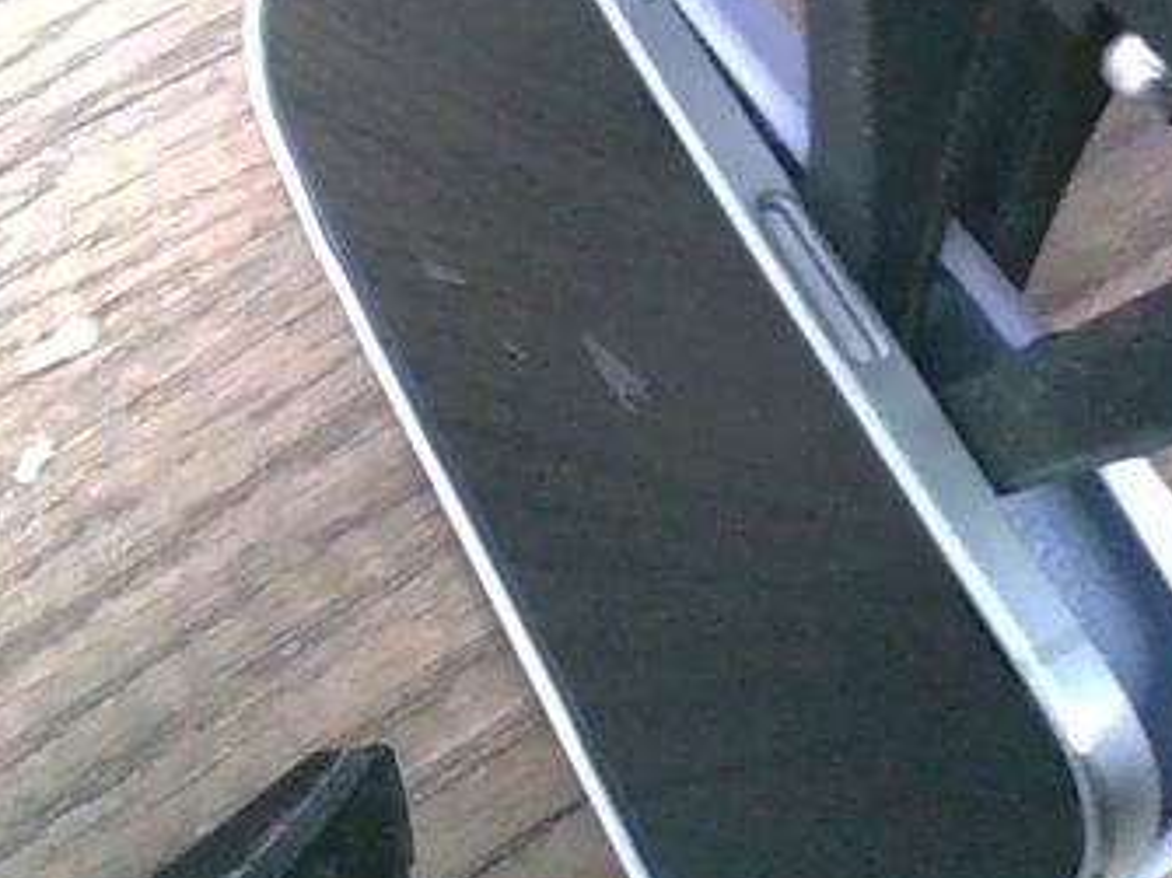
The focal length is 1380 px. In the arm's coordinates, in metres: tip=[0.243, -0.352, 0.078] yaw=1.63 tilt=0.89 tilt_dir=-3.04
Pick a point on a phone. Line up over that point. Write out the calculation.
Phone: pixel (862, 753)
Going straight down, the gripper lands at: (814, 865)
Error right in the picture ~ 0.005 m
Error up in the picture ~ 0.009 m
Picture right, in the arm's axes = (cos(yaw), sin(yaw)) = (cos(1.63), sin(1.63)) = (-0.059, 0.998)
Picture up, in the arm's axes = (-sin(yaw), cos(yaw)) = (-0.998, -0.059)
Move = error right * picture right + error up * picture up = 0.005 * (-0.059, 0.998) + 0.009 * (-0.998, -0.059) = (-0.009, 0.004) m
New position = tip + move = (0.243, -0.352) + (-0.009, 0.004) = (0.234, -0.348) m
Distance to move = sqrt((-0.009)**2 + 0.004**2) = 0.010 m
Already lined up (within 0.02 m)? 0.010 < 0.02, so yes
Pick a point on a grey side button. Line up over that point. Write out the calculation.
Grey side button: pixel (837, 313)
Going straight down, the gripper lands at: (814, 865)
Error right in the picture ~ 0.004 m
Error up in the picture ~ 0.040 m
Picture right, in the arm's axes = (cos(yaw), sin(yaw)) = (cos(1.63), sin(1.63)) = (-0.059, 0.998)
Picture up, in the arm's axes = (-sin(yaw), cos(yaw)) = (-0.998, -0.059)
Move = error right * picture right + error up * picture up = 0.004 * (-0.059, 0.998) + 0.040 * (-0.998, -0.059) = (-0.040, 0.002) m
New position = tip + move = (0.243, -0.352) + (-0.040, 0.002) = (0.203, -0.350) m
Distance to move = sqrt((-0.040)**2 + 0.002**2) = 0.040 m
Already lined up (within 0.02 m)? 0.040 >= 0.02, so no
